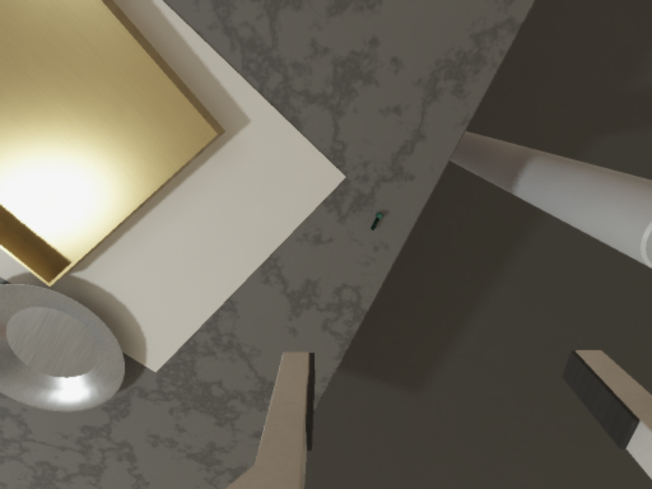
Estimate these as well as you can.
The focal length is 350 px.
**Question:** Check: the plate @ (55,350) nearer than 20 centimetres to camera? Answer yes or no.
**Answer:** No

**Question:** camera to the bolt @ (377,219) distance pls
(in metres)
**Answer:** I'd say 0.382 metres.

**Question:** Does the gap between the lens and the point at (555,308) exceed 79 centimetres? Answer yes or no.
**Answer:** Yes

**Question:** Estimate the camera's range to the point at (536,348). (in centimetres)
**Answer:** Looks like 130.9 centimetres.

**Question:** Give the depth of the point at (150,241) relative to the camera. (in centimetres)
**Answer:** Around 39.6 centimetres.

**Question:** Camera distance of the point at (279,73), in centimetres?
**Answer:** Depth: 33.0 centimetres.

